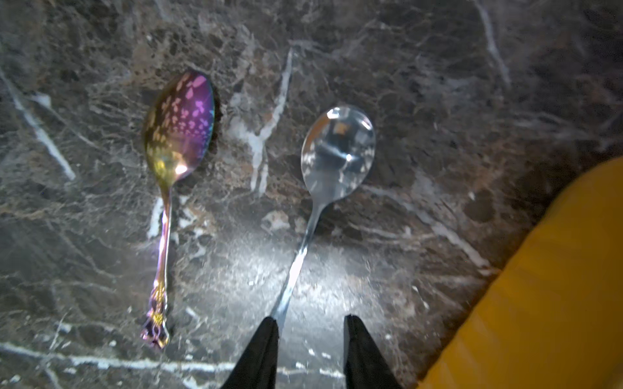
Which side of the iridescent spoon near <180, 116> needs a block so the plain silver spoon near <340, 141> can't slide sideways into it, right or left, from the camera's view?
right
Which side of the photo is the iridescent spoon near <180, 116> on, right or left?
left
